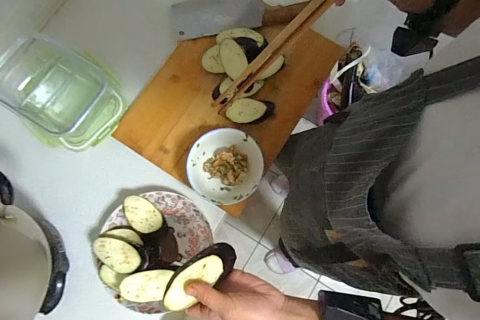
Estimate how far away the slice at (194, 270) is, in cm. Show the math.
Endpoints: (163, 306), (233, 247)
Physical size ≈ 11.6 cm
Size in the image = √((233 - 163)² + (306 - 247)²) = 92 px
Focal length ≈ 280 px
Depth = focal length × physical size / size in the image = 280 × 11.6 / 92 = 35.3 cm
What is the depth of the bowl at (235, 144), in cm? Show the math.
Endpoints: (225, 127), (225, 206)
Physical size ≈ 13.9 cm
Size in the image = 206 - 127 = 79 px
Depth = focal length × physical size / size in the image = 280 × 13.9 / 79 = 49.3 cm
